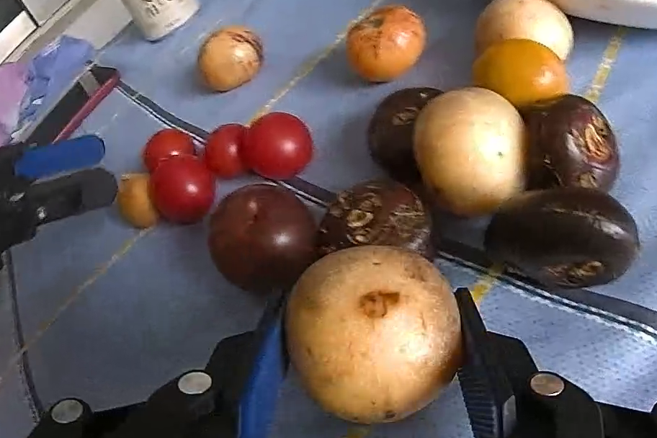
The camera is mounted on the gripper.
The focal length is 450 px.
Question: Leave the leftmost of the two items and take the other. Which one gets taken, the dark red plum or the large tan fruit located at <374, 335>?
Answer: The large tan fruit.

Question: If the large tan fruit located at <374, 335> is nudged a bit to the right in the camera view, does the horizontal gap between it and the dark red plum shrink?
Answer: No.

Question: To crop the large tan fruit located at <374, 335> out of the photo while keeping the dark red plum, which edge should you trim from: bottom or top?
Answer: Bottom.

